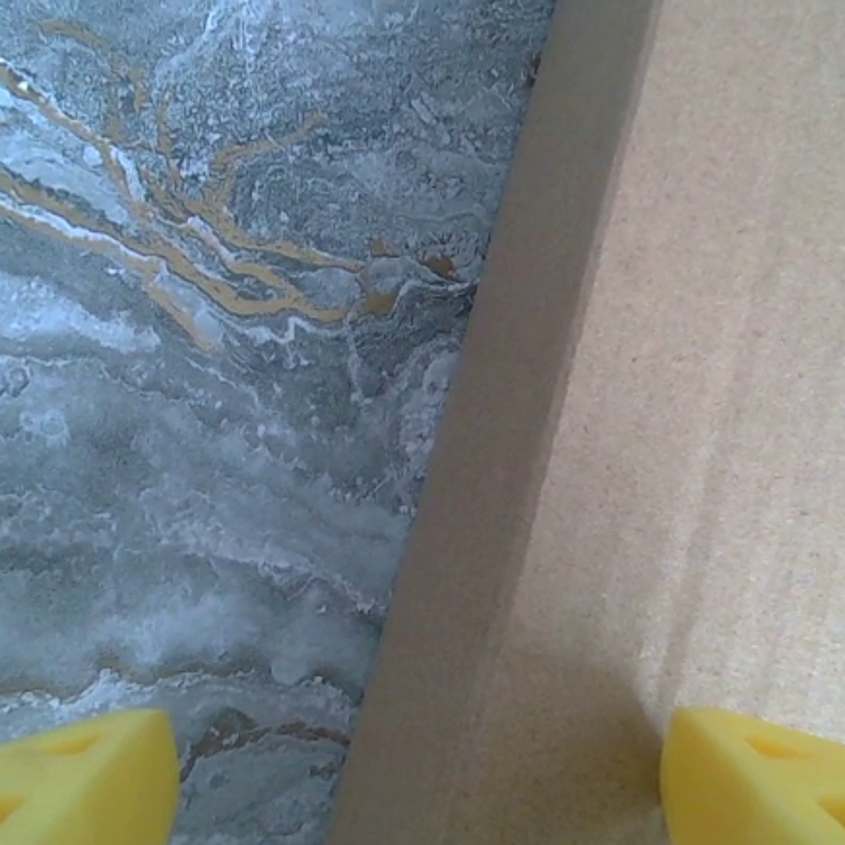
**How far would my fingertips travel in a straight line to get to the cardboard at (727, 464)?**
Roughly 5 centimetres.

